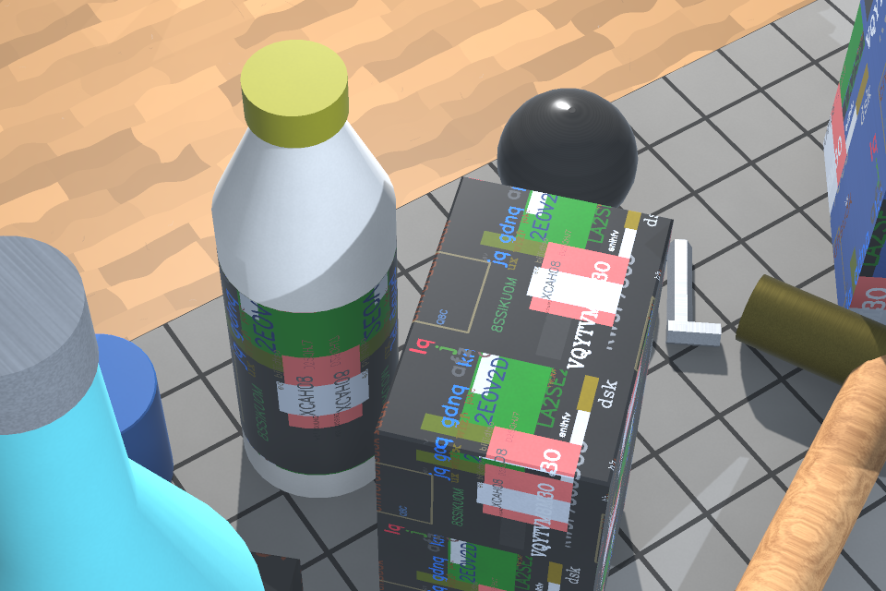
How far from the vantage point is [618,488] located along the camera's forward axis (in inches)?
20.77

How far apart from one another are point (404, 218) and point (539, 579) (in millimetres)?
241

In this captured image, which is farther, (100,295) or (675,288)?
(100,295)

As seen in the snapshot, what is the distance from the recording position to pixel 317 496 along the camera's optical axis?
2.068ft

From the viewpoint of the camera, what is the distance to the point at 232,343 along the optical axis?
587mm

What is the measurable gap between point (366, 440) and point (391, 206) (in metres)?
0.102

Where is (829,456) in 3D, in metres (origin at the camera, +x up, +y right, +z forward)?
(-0.055, 0.131, 0.614)

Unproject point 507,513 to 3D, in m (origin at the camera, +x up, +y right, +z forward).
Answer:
(-0.057, 0.017, 0.475)

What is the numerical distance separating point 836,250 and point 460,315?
0.256 m

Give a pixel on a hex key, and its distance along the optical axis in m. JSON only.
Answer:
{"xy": [683, 302], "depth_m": 0.675}

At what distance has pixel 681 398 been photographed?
2.160 feet

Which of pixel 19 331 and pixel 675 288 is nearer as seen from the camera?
pixel 19 331

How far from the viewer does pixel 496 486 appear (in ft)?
1.529

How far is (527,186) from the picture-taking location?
675 mm

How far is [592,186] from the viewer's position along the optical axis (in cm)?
67.0

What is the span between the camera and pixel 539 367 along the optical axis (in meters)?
0.474

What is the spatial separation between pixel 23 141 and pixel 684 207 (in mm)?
963

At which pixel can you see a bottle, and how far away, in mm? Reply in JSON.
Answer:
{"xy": [307, 274], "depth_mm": 532}

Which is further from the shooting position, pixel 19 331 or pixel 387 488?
pixel 387 488
